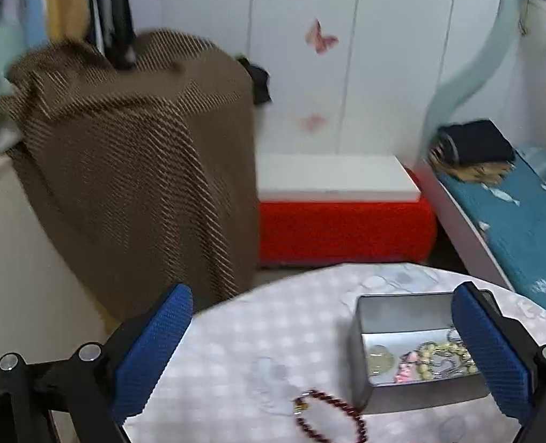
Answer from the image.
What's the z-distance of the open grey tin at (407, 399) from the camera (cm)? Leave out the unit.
23.0
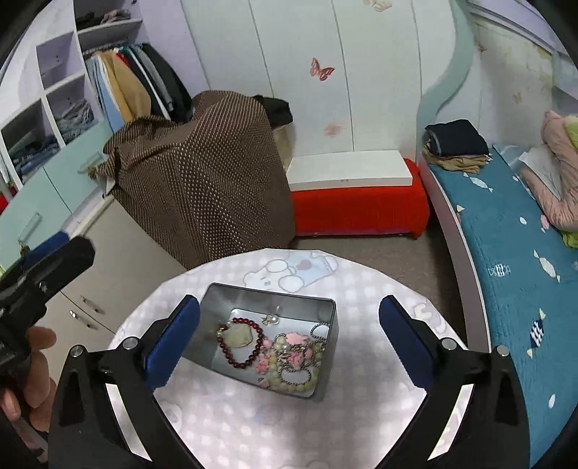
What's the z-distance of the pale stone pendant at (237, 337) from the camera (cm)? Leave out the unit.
24.9
